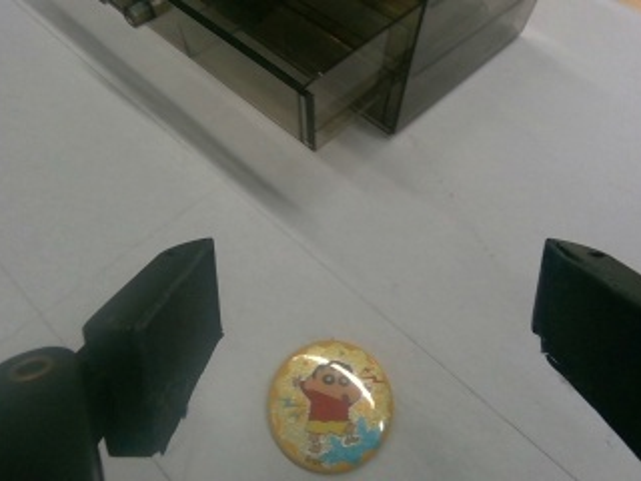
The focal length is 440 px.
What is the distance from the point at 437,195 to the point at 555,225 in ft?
0.188

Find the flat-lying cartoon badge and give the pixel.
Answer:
(331,403)

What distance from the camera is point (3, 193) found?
0.201m

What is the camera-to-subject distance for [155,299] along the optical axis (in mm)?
71

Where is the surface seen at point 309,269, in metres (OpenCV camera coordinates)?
(-0.004, 0.012, 0.185)

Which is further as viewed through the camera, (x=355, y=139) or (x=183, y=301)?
(x=355, y=139)

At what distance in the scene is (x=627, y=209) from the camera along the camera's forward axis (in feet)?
0.680

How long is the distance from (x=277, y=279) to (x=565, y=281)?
11.8 centimetres

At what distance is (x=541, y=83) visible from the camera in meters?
0.251

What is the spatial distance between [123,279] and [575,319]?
162 millimetres

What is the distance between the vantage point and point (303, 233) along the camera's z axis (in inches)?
7.63

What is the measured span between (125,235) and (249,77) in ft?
0.282

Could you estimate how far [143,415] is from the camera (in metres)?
0.068

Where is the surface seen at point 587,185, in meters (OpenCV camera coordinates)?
(0.135, -0.028, 0.213)

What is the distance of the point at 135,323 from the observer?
2.55 inches

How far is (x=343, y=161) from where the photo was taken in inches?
8.49

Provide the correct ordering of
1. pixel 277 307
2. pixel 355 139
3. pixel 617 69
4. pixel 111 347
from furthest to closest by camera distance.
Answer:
pixel 617 69
pixel 355 139
pixel 277 307
pixel 111 347

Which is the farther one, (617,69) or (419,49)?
(617,69)
